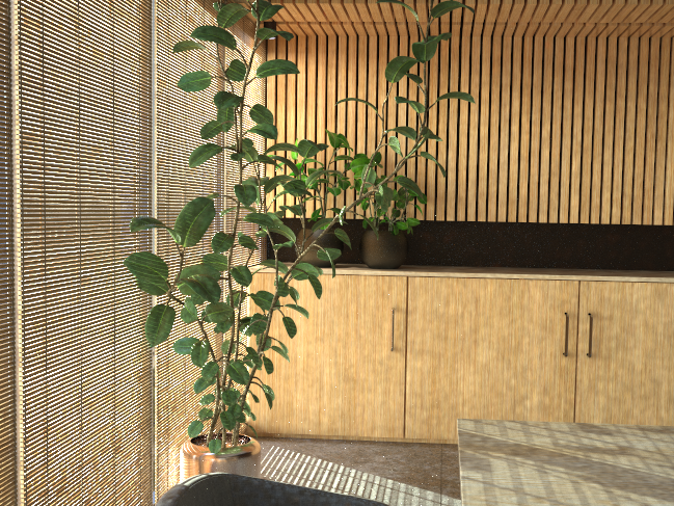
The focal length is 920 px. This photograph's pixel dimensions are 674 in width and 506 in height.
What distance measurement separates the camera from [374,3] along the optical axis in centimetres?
610

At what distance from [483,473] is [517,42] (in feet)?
16.5

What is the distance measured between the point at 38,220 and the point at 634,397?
469 cm

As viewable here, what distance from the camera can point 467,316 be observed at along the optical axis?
262 inches

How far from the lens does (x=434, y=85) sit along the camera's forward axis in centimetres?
721

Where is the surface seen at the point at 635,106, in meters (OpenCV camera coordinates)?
(2.29, -1.12, 7.04)

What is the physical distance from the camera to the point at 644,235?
726 centimetres

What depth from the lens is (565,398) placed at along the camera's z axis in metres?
6.60

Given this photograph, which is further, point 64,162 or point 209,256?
point 209,256

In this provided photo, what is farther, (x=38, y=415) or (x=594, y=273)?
(x=594, y=273)

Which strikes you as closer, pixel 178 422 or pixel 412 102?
pixel 412 102

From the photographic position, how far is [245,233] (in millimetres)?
6724

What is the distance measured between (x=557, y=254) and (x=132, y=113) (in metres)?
4.15

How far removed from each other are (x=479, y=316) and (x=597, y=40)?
2351mm

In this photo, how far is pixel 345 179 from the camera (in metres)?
7.11

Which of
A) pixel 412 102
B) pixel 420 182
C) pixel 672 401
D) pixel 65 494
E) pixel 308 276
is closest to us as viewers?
pixel 65 494

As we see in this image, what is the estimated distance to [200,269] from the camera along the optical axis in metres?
4.23

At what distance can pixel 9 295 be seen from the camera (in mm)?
3094

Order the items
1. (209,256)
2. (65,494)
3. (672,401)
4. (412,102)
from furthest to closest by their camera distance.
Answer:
(672,401), (209,256), (412,102), (65,494)

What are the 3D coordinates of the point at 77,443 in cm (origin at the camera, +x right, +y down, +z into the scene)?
(-103, 76, 367)

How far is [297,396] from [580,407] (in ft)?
6.80

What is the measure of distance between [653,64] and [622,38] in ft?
1.02

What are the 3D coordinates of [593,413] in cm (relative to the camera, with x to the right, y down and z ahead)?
(186, 116, 658)
